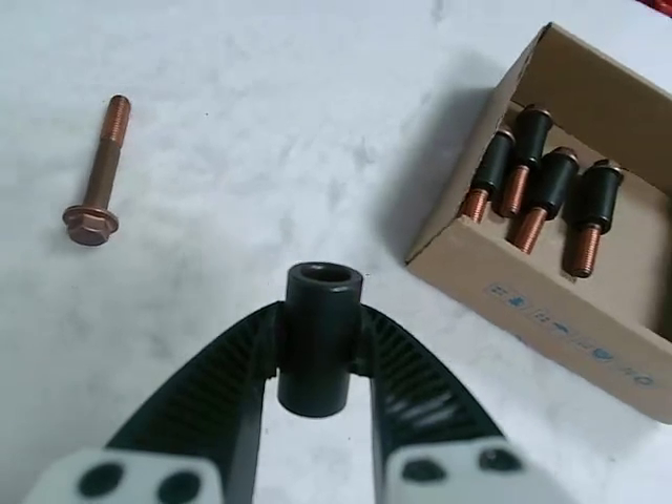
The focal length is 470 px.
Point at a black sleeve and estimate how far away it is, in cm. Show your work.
Pixel: (317, 344)
Edges: (313, 417), (326, 263)
Size in the image = sqrt((326 - 313)^2 + (417 - 263)^2) = 155 px
Actual size ≈ 4.2 cm
Depth = focal length * actual size / size in the image = 470 * 4.2 / 155 = 12.7 cm
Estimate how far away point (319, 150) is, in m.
0.254
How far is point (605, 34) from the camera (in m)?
0.352
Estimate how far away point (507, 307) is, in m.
0.209
